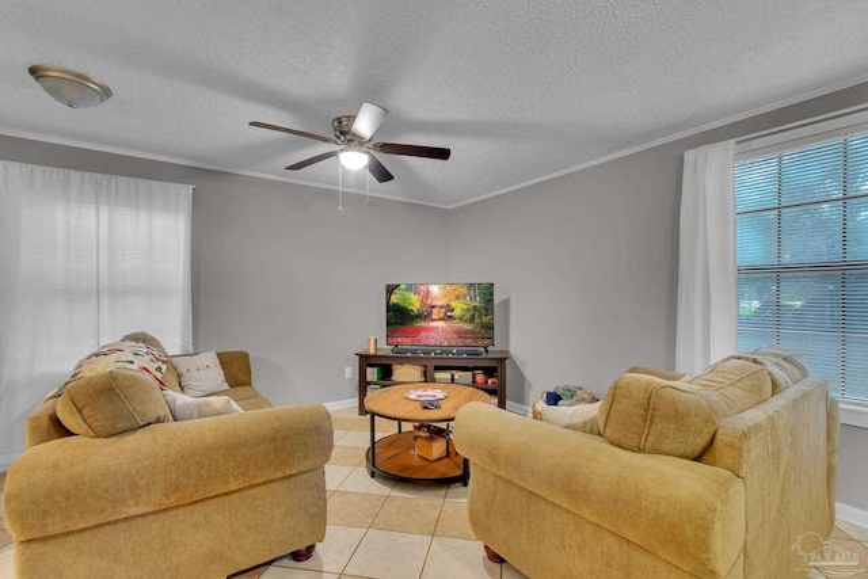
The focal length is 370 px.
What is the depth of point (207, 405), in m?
1.605
